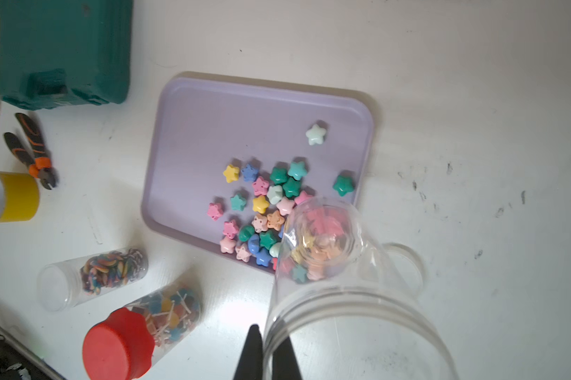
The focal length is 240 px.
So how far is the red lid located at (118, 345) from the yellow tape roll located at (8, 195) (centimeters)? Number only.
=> 41.0
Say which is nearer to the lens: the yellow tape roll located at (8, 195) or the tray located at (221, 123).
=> tray
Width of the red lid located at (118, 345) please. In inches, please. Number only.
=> 3.1
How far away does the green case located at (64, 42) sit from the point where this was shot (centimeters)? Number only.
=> 37.4
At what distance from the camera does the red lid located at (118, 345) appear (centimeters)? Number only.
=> 23.9
